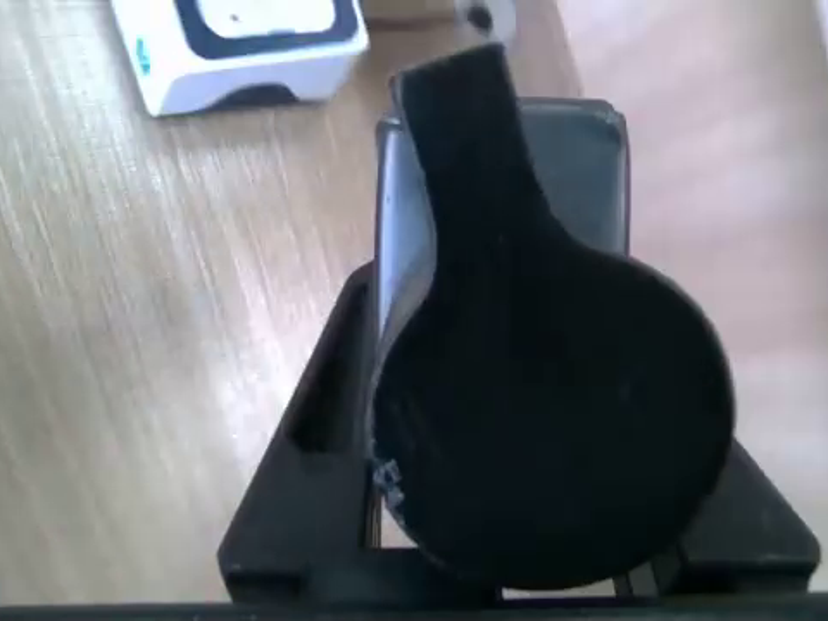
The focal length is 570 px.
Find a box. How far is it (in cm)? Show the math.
Location: (221, 52)
Opposite edges: (128, 57), (356, 57)
Span in pixels = 356 − 128 = 228 px
Real span ≈ 11.9 cm
Distance from the camera = focal length × real span / span in pixels = 570 × 11.9 / 228 = 29.8 cm
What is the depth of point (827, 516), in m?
0.421
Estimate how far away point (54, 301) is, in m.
0.278
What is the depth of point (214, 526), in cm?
30.6
